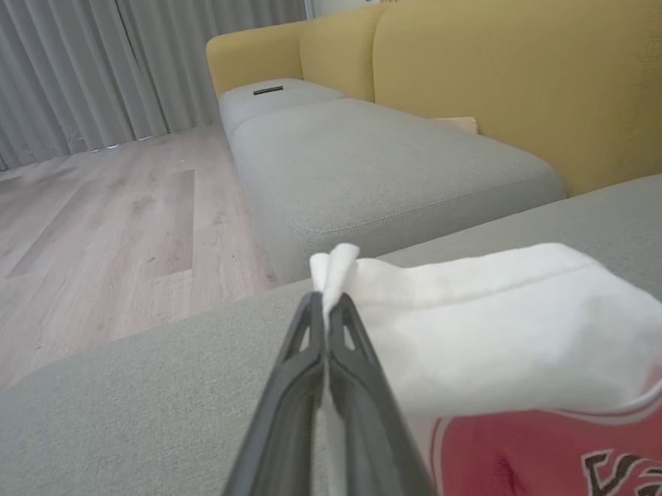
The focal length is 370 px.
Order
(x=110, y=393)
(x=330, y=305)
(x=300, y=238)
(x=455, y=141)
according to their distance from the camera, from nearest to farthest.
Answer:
(x=330, y=305) < (x=110, y=393) < (x=300, y=238) < (x=455, y=141)

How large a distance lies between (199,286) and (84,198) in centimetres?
144.4

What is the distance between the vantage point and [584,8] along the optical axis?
0.664 metres

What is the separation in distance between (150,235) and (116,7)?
251.0 cm

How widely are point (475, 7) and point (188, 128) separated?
10.157ft

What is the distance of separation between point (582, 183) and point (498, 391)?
80.5 cm

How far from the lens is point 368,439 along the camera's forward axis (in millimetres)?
62

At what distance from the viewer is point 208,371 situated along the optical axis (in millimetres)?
317

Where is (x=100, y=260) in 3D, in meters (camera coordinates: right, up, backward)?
(-0.883, -0.045, -1.375)

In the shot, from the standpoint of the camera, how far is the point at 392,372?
0.094m

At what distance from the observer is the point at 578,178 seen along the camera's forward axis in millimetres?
741

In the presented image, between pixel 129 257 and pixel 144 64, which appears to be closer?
pixel 129 257

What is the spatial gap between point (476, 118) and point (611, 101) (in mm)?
372

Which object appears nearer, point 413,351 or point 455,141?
point 413,351

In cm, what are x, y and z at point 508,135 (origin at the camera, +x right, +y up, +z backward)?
(42.4, 27.0, -89.4)

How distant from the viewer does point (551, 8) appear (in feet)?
2.388

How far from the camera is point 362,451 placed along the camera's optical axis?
6.1 cm

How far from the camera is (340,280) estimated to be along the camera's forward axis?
0.100 metres

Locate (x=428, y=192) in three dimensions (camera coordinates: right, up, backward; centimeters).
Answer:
(17.3, 9.9, -66.1)

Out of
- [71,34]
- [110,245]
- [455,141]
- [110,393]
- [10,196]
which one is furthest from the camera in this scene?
[71,34]

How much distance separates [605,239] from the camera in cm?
40.1

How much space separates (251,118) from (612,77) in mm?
1184

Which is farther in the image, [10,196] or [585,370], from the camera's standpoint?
[10,196]
